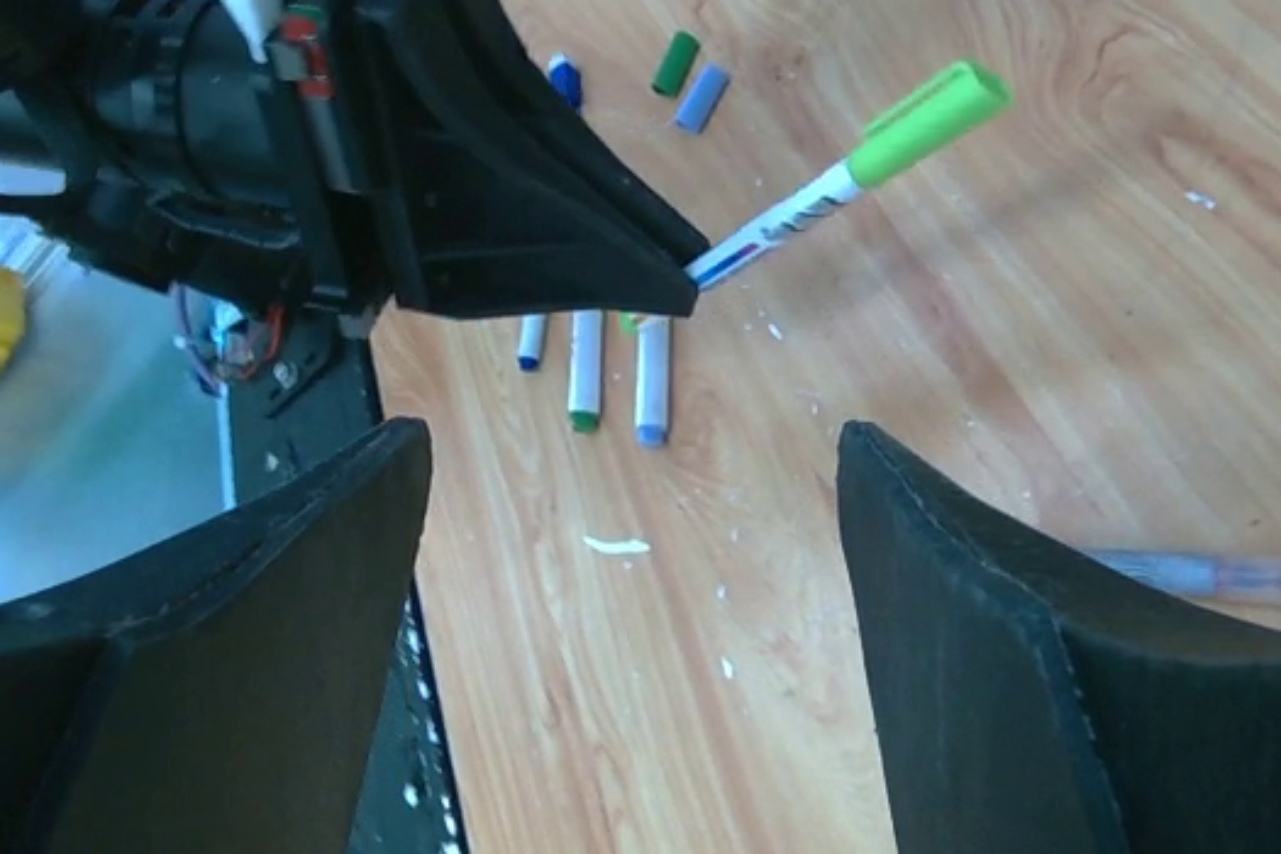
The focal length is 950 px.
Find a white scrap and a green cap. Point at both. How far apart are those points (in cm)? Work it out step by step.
White scrap: pixel (599, 545), depth ≈ 38.6 cm
Green cap: pixel (962, 93), depth ≈ 21.1 cm
Offset in the image plane ≈ 17.1 cm
Depth offset = 38.6 - 21.1 = 17.5 cm
Straight-line distance = sqrt(offset in the image plane^2 + depth offset^2) = sqrt(17.1^2 + 17.5^2) = 24.5 cm
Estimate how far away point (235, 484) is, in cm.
56.4
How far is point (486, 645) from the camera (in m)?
0.404
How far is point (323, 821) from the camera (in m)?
0.104
